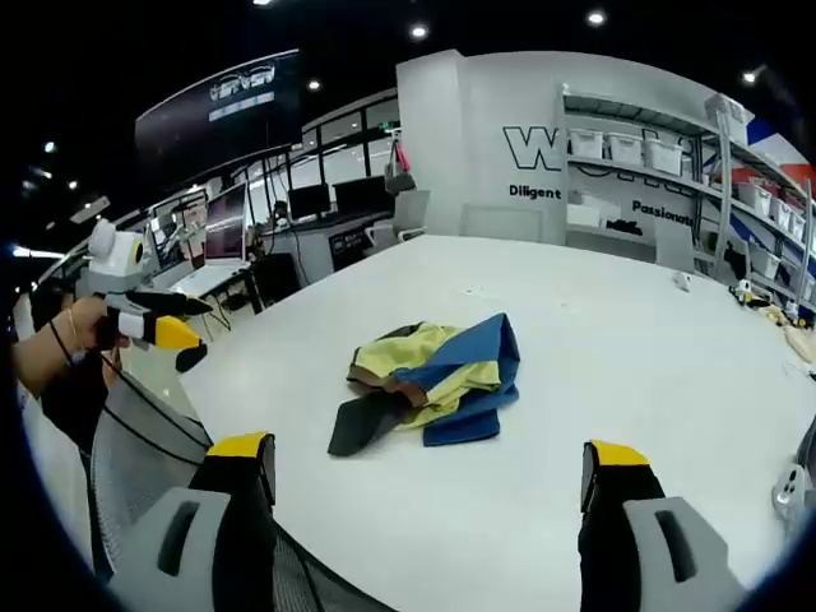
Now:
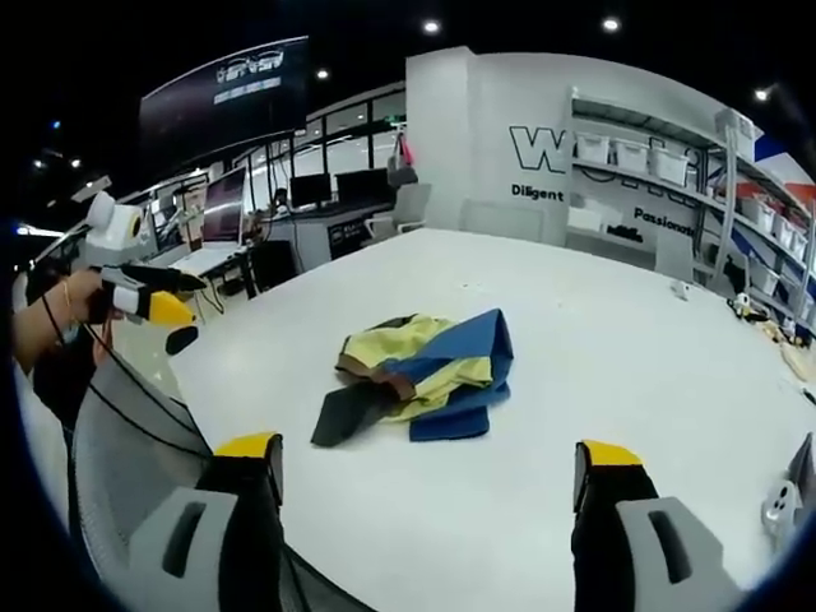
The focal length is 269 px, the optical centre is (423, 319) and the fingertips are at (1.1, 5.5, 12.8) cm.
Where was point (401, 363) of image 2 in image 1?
[412, 372]
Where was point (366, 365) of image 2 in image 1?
[378, 375]
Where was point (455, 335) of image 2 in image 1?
[463, 341]
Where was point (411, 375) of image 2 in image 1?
[422, 382]
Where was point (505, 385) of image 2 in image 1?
[513, 387]
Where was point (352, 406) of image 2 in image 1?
[366, 415]
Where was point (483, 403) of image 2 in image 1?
[493, 406]
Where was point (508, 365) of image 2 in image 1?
[515, 367]
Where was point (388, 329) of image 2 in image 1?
[396, 338]
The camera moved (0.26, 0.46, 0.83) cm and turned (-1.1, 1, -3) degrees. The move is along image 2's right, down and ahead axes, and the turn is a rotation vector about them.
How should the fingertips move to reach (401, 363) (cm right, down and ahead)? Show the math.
In image 1: (412, 372)
Lens distortion: small
With the camera's turn undone = (412, 372) rotated by (1.1, -1, 3) degrees = (405, 366)
Shift in x = 405 - 401 = 4 px, too small to triangulate
Depth ≈ 28.1 cm
Right of the camera = (x - centre x) · depth / focal length = (401 - 423) · 28.1 / 269 = -2.3 cm
Down from the camera = (y - centre y) · depth / focal length = (363 - 319) · 28.1 / 269 = 4.6 cm
From the fingertips = (right, down, depth) - fingertips = (-2.3, 4.6, 28.1) - (1.1, 5.5, 12.8) = (-3.4, -0.9, 15.3) cm
Between the fingers? no
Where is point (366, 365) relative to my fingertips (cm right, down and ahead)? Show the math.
In image 1: (378, 375)
Lens distortion: small
With the camera's turn undone = (378, 375) rotated by (1.1, -1, 3) degrees = (371, 367)
Shift in x = 371 - 366 = 5 px, too small to triangulate
Depth ≈ 33.5 cm
Right of the camera = (x - centre x) · depth / focal length = (366 - 423) · 33.5 / 269 = -7.1 cm
Down from the camera = (y - centre y) · depth / focal length = (365 - 319) · 33.5 / 269 = 5.7 cm
From the fingertips = (right, down, depth) - fingertips = (-7.1, 5.7, 33.5) - (1.1, 5.5, 12.8) = (-8.2, 0.2, 20.7) cm
Between the fingers? no
